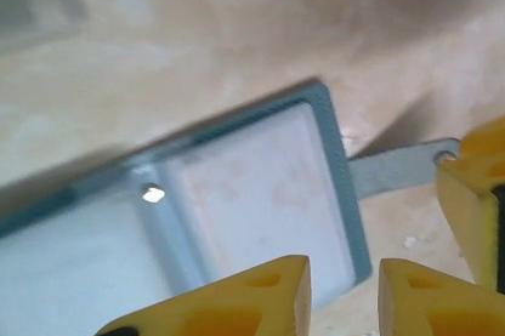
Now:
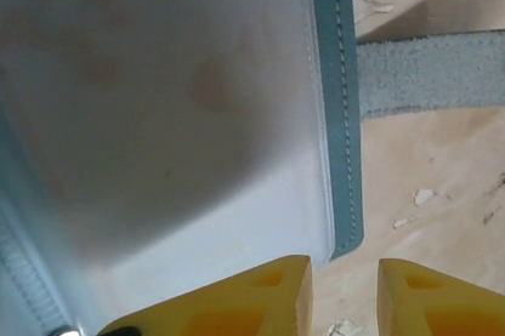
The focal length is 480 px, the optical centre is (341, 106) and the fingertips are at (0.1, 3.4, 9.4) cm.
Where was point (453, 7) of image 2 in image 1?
[403, 130]
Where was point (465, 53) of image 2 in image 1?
[409, 156]
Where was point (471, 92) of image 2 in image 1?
[418, 176]
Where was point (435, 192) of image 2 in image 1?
[417, 238]
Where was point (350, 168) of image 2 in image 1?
[356, 228]
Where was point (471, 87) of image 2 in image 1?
[417, 174]
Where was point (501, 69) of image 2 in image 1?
[431, 162]
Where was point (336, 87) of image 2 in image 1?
[341, 185]
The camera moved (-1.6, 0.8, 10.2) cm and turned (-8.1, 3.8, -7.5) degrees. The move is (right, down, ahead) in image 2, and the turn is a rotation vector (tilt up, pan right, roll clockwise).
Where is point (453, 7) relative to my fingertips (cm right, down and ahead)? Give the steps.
Match in image 1: (403, 130)
Lens distortion: small
With the camera's turn undone = (403, 130) rotated by (8.1, -3.8, 7.5) degrees = (372, 68)
Parallax in x = 372 - 453 = -81 px
Pixels from centre = 372 - 341 = 31 px
Depth = (focal length * move right - pixels from centre * move ahead) / parallax = (480 * (-1.6) - 31 * 10.2) / (-81) = (-768 - 316.2) / (-81) = -1084.2 / (-81) = 13.4 cm
Right of the camera = (x - centre x) * depth / focal length = (453 - 341) * 13.4 / 480 = 3.1 cm
Down from the camera = (y - centre y) * depth / focal length = (7 - 106) * 13.4 / 480 = -2.8 cm
From the fingertips = (right, down, depth) - fingertips = (3.1, -2.8, 13.4) - (0.1, 3.4, 9.4) = (3.0, -6.2, 4.0) cm
Would closing now pinch that exact spot? no
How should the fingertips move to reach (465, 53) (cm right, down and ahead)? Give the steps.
Match in image 1: (409, 156)
Lens distortion: small
With the camera's turn undone = (409, 156) rotated by (8.1, -3.8, 7.5) degrees = (374, 94)
Parallax in x = 374 - 465 = -91 px
Pixels from centre = 374 - 341 = 33 px
Depth = (focal length * move right - pixels from centre * move ahead) / parallax = (480 * (-1.6) - 33 * 10.2) / (-91) = (-768 - 336.6) / (-91) = -1104.6 / (-91) = 12.1 cm
Right of the camera = (x - centre x) * depth / focal length = (465 - 341) * 12.1 / 480 = 3.1 cm
Down from the camera = (y - centre y) * depth / focal length = (53 - 106) * 12.1 / 480 = -1.3 cm
From the fingertips = (right, down, depth) - fingertips = (3.1, -1.3, 12.1) - (0.1, 3.4, 9.4) = (3.0, -4.7, 2.7) cm
Would closing now pinch that exact spot? no
